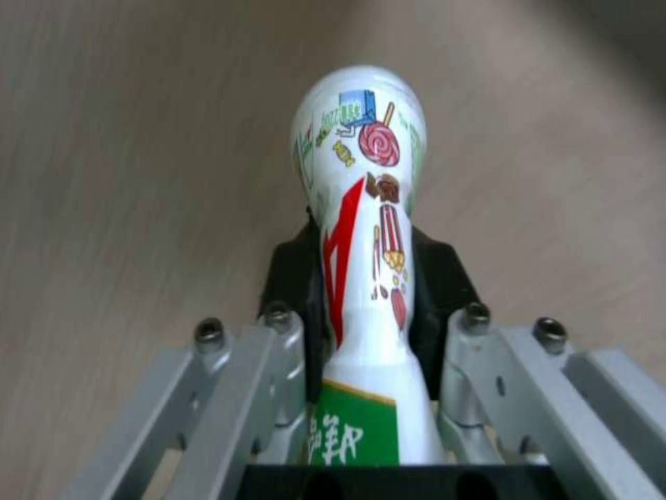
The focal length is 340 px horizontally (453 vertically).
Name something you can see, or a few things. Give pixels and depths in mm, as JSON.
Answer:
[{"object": "printed bottle", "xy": [361, 173], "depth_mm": 104}]

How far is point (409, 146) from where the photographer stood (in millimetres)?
113

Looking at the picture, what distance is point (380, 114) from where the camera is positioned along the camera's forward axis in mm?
110

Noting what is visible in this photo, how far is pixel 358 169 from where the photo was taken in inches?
4.08

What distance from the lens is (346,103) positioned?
11.1cm

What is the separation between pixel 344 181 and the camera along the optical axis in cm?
10.4

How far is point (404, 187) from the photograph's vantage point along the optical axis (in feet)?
0.349
